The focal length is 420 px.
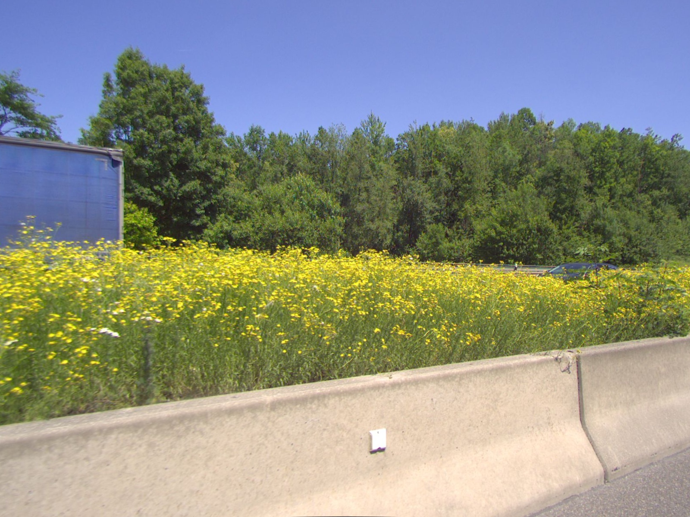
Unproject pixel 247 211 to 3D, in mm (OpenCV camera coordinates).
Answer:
(-5816, -2711, 25446)

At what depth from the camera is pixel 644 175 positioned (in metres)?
71.1

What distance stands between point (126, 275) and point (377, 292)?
1.63 metres

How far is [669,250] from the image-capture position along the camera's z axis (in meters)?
62.3

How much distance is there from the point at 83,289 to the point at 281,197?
23.7 m

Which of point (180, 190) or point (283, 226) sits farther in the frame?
point (283, 226)

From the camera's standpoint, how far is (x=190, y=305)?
7.87 ft

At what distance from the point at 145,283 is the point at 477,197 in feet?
179

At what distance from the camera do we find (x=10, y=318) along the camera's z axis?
2.18 meters

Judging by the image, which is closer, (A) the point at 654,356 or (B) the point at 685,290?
(A) the point at 654,356

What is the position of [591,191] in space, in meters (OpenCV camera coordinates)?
(36.32, -9.47, 62.38)

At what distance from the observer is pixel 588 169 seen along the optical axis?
59.5m

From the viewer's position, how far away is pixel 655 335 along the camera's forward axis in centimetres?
392

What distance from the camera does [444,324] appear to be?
10.1ft

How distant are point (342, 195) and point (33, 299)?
62054mm

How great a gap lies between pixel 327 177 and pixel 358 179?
1457cm

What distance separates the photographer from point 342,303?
267cm

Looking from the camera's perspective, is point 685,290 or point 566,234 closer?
point 685,290

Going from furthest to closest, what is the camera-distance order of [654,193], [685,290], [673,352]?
[654,193] → [685,290] → [673,352]

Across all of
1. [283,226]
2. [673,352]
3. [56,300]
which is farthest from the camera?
[283,226]

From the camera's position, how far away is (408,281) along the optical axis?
328 centimetres

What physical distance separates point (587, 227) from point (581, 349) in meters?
60.8

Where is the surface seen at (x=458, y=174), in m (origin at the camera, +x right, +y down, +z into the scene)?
(14.82, -10.50, 55.47)
